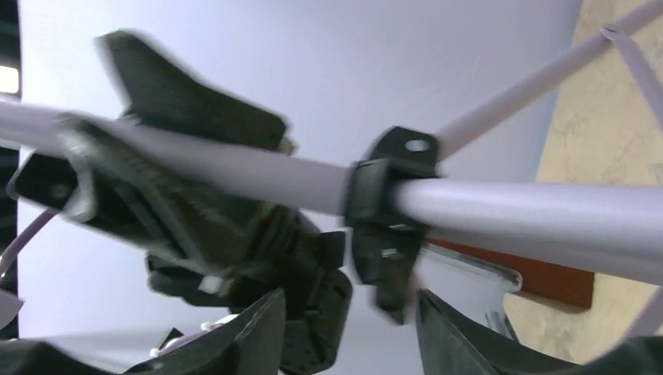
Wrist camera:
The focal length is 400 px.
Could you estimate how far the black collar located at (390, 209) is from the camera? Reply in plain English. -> From where the picture was taken, the black collar located at (390, 209) is about 122 millimetres away.
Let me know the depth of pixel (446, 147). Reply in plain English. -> From the viewpoint of this photo, pixel (446, 147) is 157 millimetres away.
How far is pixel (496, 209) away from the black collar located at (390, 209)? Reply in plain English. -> The vector from pixel (496, 209) to the black collar located at (390, 209) has a length of 33 millimetres.
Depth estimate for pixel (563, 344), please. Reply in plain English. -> In this image, the depth of pixel (563, 344) is roughly 394 millimetres.
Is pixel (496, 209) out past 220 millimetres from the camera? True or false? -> False
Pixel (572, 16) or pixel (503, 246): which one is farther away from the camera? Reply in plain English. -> Of pixel (572, 16) and pixel (503, 246), the more distant from the viewpoint is pixel (572, 16).
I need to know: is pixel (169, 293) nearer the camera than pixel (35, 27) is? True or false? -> True
